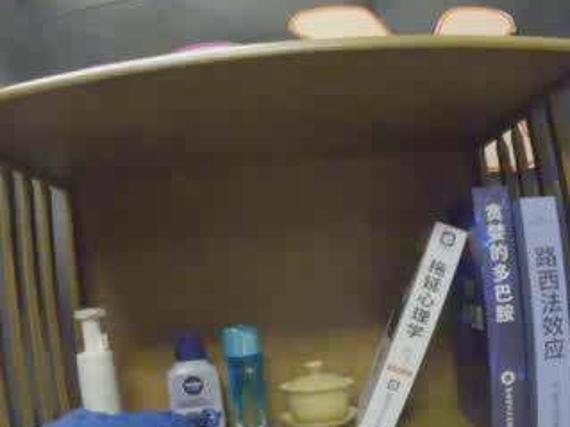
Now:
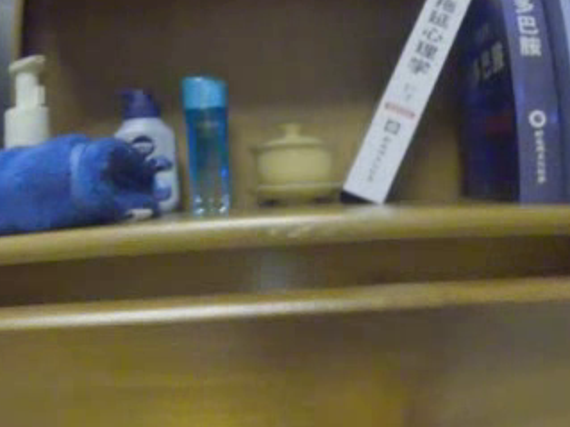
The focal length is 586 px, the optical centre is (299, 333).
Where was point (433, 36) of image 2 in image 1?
[426, 301]
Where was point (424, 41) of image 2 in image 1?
[419, 307]
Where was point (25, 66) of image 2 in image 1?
[89, 316]
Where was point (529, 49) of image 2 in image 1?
[503, 315]
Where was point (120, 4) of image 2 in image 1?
[159, 232]
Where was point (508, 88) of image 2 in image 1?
[486, 348]
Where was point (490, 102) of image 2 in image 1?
[474, 350]
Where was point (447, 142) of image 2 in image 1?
[445, 352]
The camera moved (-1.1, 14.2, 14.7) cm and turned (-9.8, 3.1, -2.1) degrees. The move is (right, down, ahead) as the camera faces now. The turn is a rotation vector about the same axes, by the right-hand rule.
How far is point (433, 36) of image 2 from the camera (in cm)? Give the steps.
Match in image 1: (426, 301)
Lens distortion: too large to triangulate
Depth by eye ≈ 40.2 cm
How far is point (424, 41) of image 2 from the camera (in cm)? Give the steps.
Match in image 1: (419, 307)
Lens distortion: too large to triangulate
Depth by eye ≈ 40.4 cm
